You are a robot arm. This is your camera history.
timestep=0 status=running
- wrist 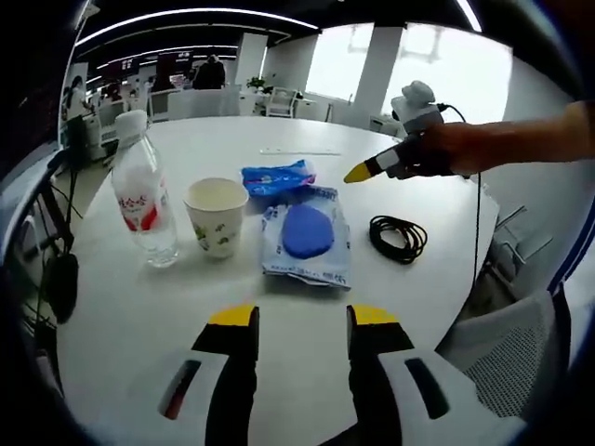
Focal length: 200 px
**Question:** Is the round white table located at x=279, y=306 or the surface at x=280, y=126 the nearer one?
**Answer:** The round white table located at x=279, y=306 sits closer.

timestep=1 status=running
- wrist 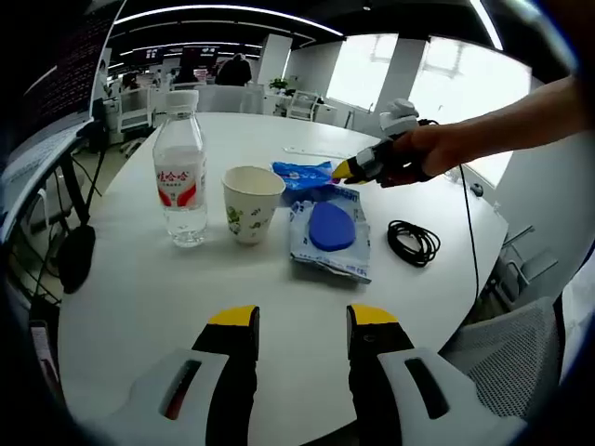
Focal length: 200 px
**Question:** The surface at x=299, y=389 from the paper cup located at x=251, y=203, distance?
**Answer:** Estimated: 7.4 inches.

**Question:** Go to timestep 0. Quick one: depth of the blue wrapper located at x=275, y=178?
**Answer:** 13.8 inches, roughly.

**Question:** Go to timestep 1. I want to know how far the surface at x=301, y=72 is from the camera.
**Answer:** It's about 184.4 inches away.

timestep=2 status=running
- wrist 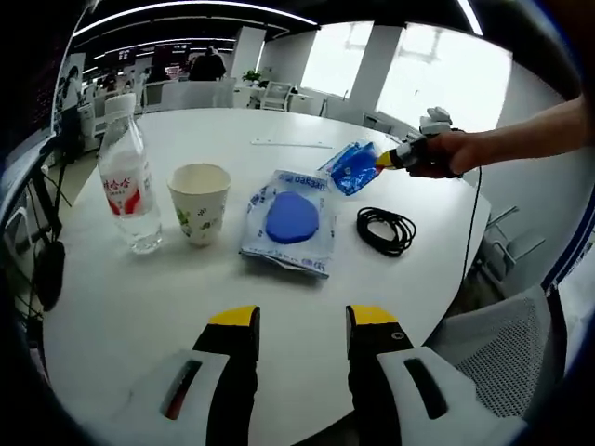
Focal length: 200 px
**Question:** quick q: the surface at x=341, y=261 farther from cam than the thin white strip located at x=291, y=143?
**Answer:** no

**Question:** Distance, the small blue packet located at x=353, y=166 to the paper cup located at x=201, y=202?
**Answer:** The distance is about 12.1 inches.

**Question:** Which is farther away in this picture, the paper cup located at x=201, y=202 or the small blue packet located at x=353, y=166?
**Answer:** Probably the small blue packet.

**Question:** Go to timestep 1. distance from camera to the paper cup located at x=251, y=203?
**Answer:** It's about 7.8 inches away.

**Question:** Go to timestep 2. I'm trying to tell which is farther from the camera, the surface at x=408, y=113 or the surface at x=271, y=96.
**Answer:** The surface at x=271, y=96, I'd say.

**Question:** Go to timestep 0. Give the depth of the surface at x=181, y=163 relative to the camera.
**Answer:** The surface at x=181, y=163 sits about 15.8 inches away.

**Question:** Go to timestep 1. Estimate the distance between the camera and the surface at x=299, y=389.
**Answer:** Maybe 4.9 inches.

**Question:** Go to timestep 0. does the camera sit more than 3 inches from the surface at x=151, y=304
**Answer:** yes

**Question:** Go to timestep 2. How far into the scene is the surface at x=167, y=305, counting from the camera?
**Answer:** That's 5.8 inches.

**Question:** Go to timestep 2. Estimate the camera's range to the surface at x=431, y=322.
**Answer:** I'd say 8.0 inches.

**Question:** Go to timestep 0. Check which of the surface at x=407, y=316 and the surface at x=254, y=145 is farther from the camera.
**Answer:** The surface at x=254, y=145 sits farther back.

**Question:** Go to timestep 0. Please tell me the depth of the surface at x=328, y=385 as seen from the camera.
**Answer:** The camera is 5.3 inches from the surface at x=328, y=385.

